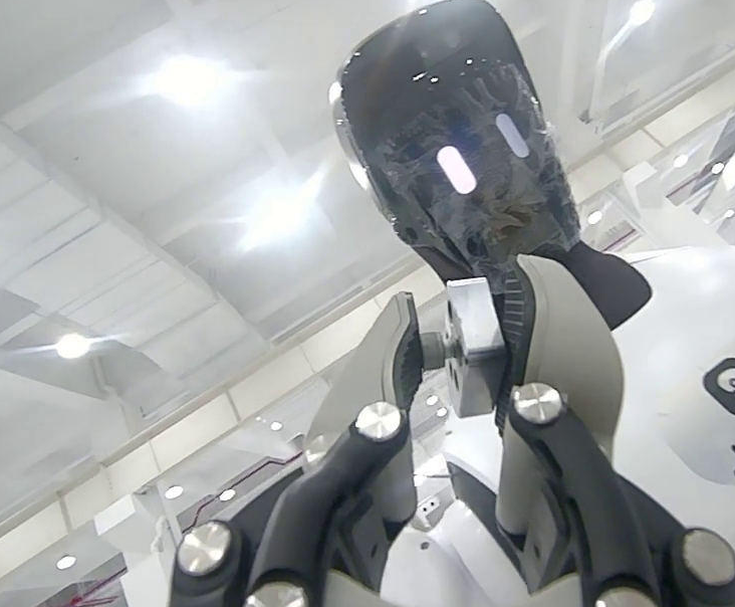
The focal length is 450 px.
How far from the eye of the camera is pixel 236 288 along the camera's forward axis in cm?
383.4

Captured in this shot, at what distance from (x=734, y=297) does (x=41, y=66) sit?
117.08 inches

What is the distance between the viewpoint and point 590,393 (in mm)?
85

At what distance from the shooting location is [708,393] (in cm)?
25.2

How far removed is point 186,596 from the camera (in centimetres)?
7.3

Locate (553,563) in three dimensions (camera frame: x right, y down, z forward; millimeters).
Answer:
(31, 43, 70)

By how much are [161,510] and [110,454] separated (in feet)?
2.028

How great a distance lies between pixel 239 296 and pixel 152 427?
1.317 metres

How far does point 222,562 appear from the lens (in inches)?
2.95

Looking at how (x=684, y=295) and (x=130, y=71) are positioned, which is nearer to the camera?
(x=684, y=295)

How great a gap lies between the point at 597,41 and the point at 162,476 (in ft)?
16.179

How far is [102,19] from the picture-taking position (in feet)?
7.703

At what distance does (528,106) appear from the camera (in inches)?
13.13

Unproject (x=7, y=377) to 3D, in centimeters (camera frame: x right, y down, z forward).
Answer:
(-223.1, 45.7, 354.3)

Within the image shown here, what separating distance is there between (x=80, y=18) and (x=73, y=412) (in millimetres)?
2839

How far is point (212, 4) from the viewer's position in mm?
2381

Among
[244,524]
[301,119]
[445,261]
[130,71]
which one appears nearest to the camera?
[244,524]

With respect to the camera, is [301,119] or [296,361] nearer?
[301,119]

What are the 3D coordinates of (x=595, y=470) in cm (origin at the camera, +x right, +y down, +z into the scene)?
(3.8, 2.8, 6.8)

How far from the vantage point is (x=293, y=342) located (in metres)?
4.250

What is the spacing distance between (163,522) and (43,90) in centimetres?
332.6

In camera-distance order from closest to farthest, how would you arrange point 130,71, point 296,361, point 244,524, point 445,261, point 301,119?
1. point 244,524
2. point 445,261
3. point 130,71
4. point 301,119
5. point 296,361

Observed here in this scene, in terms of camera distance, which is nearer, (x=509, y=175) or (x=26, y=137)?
(x=509, y=175)
